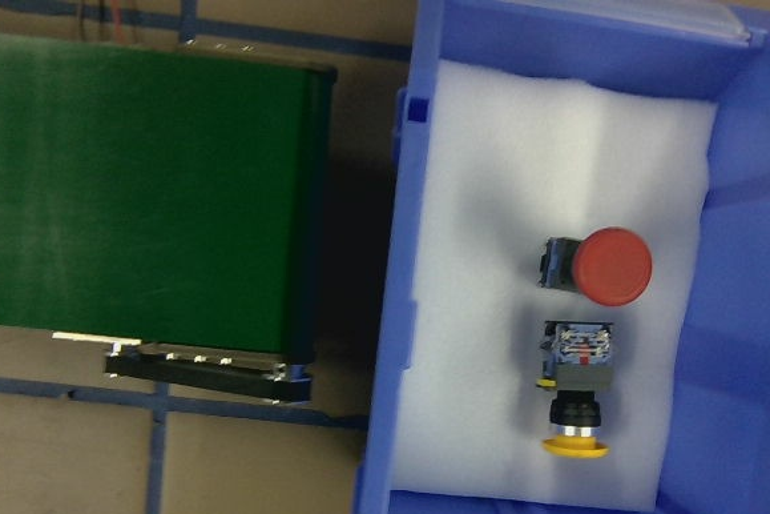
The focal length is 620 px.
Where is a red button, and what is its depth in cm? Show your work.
Location: (613, 258)
Edge pixels: (572, 266), (650, 266)
Apparent size = 650 - 572 = 78 px
Physical size: about 3.7 cm
Distance = focal length * physical size / apparent size = 620 * 3.7 / 78 = 29.4 cm
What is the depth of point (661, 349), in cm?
38.3
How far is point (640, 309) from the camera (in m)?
0.380
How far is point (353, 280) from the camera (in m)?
0.400
